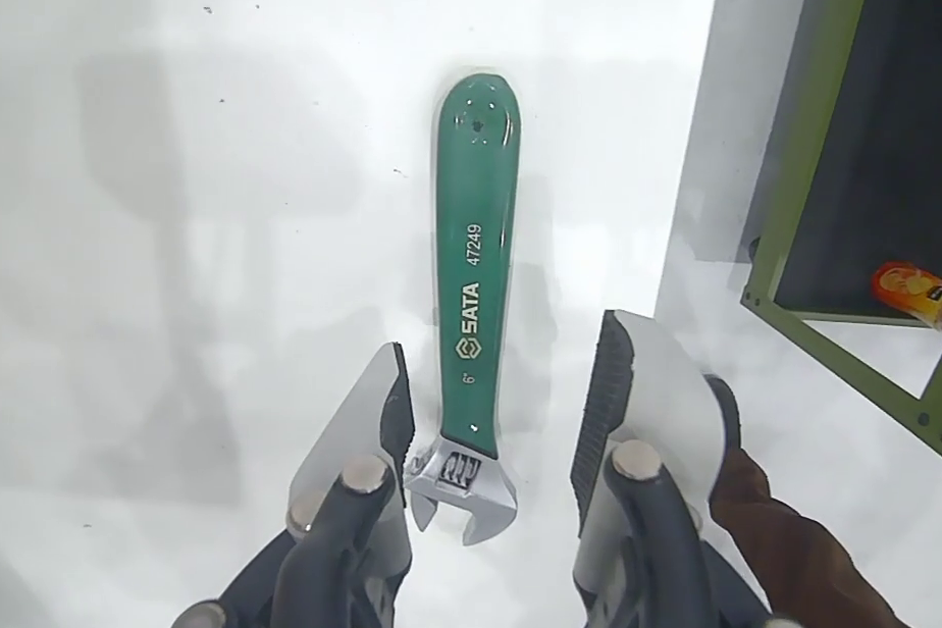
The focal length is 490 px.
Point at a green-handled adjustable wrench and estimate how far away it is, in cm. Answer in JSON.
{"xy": [458, 469], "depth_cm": 17.1}
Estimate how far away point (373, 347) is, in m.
0.159
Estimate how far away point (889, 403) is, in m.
0.439
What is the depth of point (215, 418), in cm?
17.0
